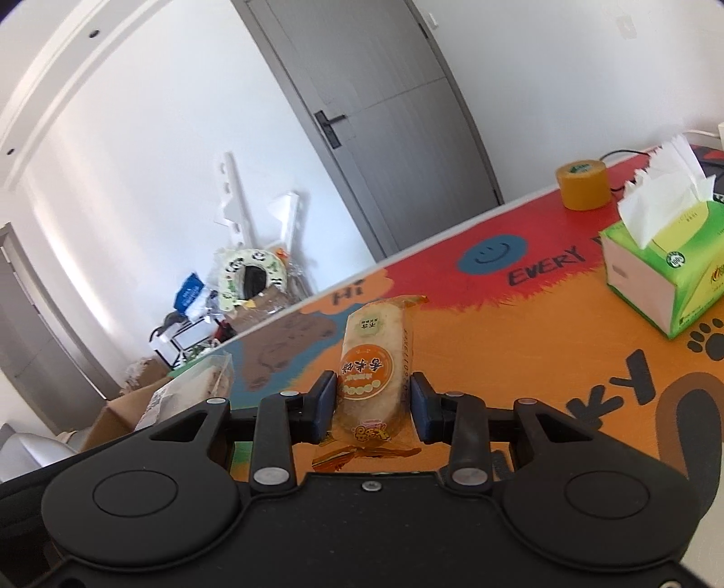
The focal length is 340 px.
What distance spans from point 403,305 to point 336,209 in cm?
177.7

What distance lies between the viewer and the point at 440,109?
1629mm

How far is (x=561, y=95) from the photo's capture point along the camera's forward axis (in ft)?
2.593

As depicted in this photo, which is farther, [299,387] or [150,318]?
[150,318]

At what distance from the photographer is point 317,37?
1.395 meters

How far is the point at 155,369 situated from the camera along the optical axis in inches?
86.08

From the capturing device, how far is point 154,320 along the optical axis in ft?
6.909

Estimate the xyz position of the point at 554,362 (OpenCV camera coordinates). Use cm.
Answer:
(14.2, 5.0, 23.4)

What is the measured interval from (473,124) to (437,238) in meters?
1.497

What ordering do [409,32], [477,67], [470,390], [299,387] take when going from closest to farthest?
[470,390] < [299,387] < [477,67] < [409,32]

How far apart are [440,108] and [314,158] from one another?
75.1 centimetres

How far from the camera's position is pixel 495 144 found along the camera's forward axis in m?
1.546

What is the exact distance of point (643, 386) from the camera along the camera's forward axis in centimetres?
17.1

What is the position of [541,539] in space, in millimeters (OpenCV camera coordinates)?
(26, 37, 37)

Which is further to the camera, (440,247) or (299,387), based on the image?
(440,247)

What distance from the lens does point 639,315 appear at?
0.711 ft

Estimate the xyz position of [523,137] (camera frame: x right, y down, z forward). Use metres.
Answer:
(0.638, -0.680, 1.207)

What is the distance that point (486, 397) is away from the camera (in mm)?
242

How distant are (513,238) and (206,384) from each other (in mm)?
390

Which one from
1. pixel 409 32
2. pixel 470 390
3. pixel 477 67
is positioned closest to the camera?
pixel 470 390

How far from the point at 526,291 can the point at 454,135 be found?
5.507ft

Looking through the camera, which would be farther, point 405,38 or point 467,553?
point 405,38

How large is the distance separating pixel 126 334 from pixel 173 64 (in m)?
1.977
